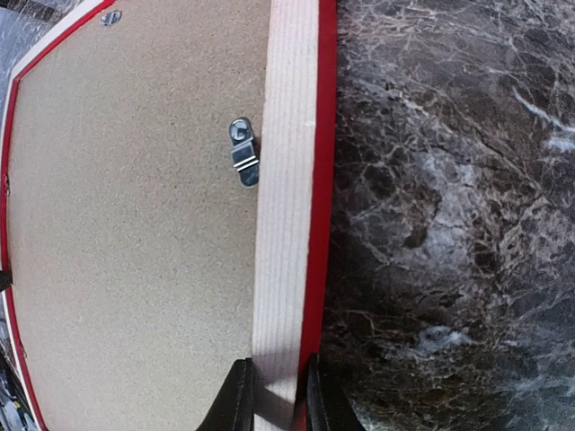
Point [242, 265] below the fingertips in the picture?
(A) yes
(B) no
(B)
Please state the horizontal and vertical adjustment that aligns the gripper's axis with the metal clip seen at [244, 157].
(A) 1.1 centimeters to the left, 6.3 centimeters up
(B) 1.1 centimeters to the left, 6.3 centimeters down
(A)
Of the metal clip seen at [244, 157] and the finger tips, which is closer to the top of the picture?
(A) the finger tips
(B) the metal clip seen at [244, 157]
(B)
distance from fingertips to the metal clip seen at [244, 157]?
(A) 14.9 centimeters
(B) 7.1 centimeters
(B)
